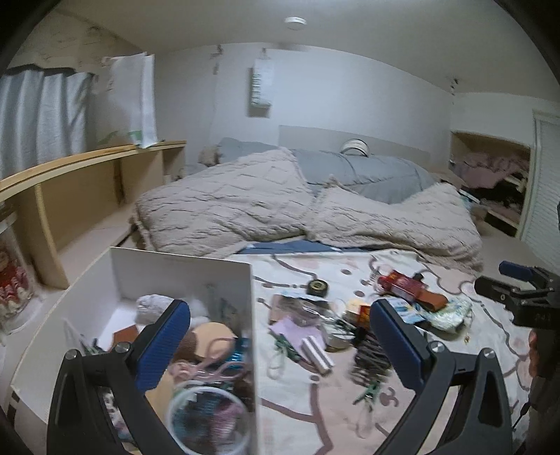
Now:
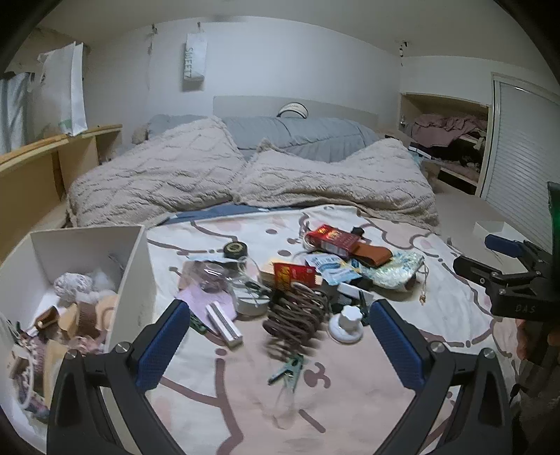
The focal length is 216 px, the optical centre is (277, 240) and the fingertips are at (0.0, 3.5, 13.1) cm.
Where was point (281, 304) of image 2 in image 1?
[366, 340]
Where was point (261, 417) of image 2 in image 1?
[347, 430]
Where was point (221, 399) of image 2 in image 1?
[316, 416]
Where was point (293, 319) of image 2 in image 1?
[377, 353]
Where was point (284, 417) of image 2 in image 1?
[364, 429]
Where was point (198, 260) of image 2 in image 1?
[290, 296]
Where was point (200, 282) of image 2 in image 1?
[295, 317]
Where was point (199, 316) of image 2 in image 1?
[294, 347]
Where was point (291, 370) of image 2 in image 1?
[371, 393]
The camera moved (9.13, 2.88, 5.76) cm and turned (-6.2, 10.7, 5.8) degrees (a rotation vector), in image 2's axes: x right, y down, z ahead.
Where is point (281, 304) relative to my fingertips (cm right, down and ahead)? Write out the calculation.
Match in image 1: (366, 340)
Lens distortion: too large to triangulate
Estimated depth ≈ 27.3 cm
Right of the camera ≈ 0.5 cm
Down from the camera ≈ 8.4 cm
From the fingertips = (right, down, depth) − fingertips = (0.5, 8.4, 27.3) − (0.0, 3.5, 13.1) = (0.5, 4.9, 14.2) cm
Between the fingers? no
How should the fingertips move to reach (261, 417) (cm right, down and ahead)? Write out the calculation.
Match in image 1: (347, 430)
Lens distortion: too large to triangulate
Estimated depth ≈ 16.6 cm
Right of the camera ≈ -1.7 cm
Down from the camera ≈ 18.3 cm
From the fingertips = (right, down, depth) − fingertips = (-1.7, 18.3, 16.6) − (0.0, 3.5, 13.1) = (-1.7, 14.8, 3.5) cm
Between the fingers? no
